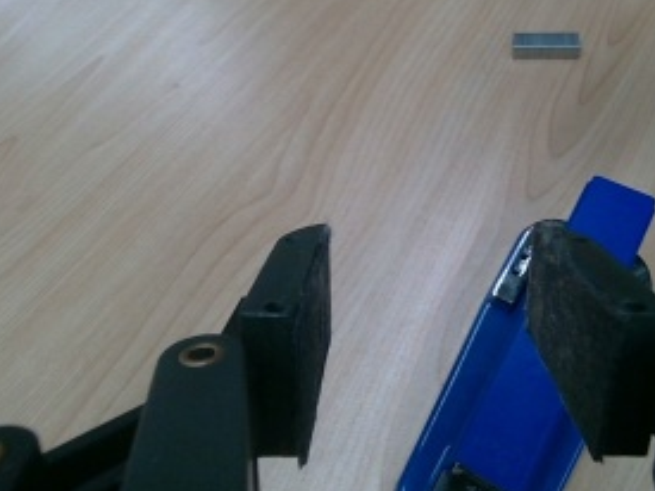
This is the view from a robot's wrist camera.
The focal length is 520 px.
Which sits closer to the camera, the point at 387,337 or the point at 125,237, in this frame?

The point at 387,337

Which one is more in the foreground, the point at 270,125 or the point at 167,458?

The point at 167,458

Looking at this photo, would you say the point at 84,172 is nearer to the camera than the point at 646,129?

No

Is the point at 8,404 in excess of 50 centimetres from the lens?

No

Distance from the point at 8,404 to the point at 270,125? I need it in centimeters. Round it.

18 centimetres

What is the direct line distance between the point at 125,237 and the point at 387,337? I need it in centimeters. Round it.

14 centimetres

